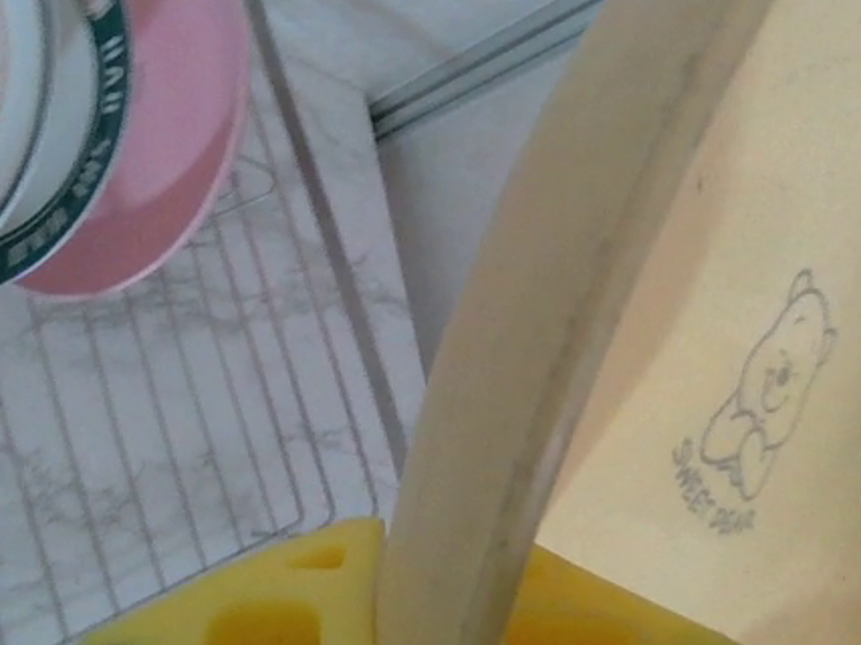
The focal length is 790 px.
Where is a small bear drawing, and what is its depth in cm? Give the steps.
Location: (755, 422)
Opposite edges: (726, 473), (824, 297)
Size in pixels = √((824 − 726)² + (473 − 297)²) = 201 px
Physical size ≈ 3.6 cm
Depth = focal length × physical size / size in pixels = 790 × 3.6 / 201 = 14.1 cm
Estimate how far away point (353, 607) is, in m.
0.071
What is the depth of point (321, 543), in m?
0.083
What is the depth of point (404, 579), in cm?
6.2
